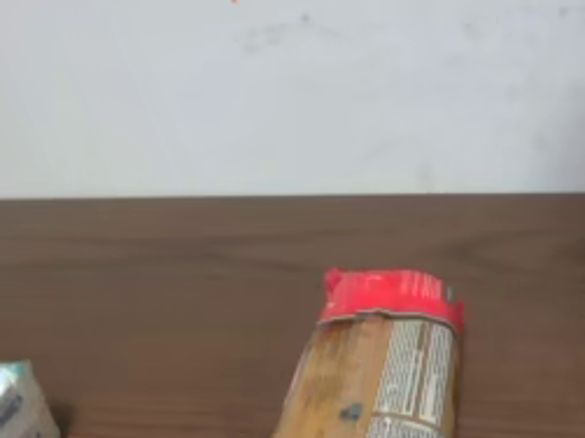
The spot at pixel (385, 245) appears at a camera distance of 22 in.
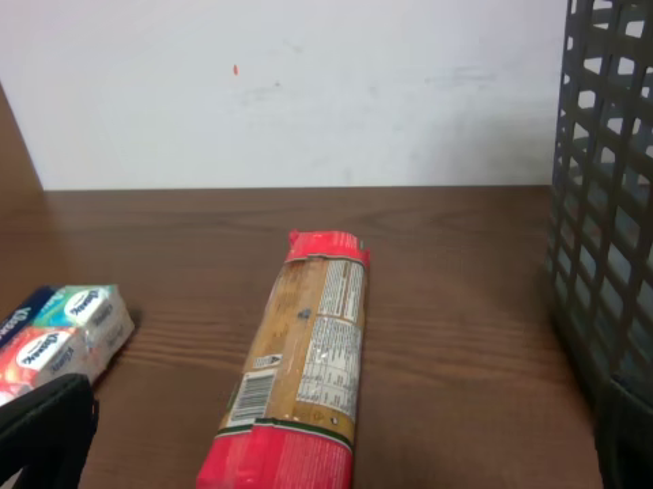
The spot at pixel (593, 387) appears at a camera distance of 12 in.
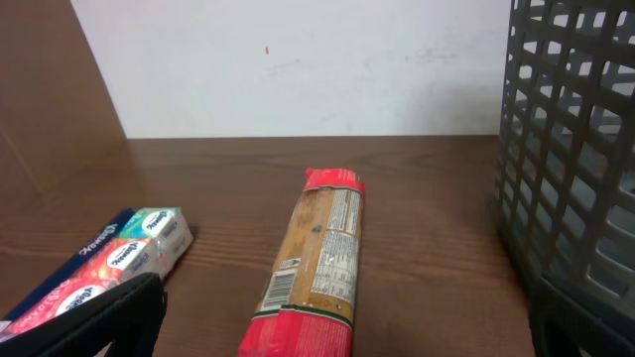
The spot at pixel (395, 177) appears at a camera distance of 19 in.
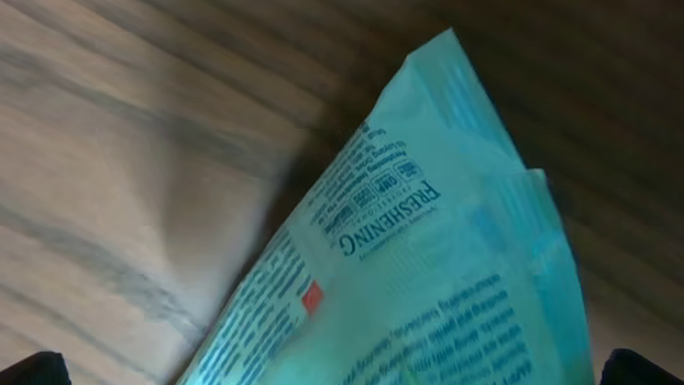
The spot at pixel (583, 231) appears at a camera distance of 5 in.
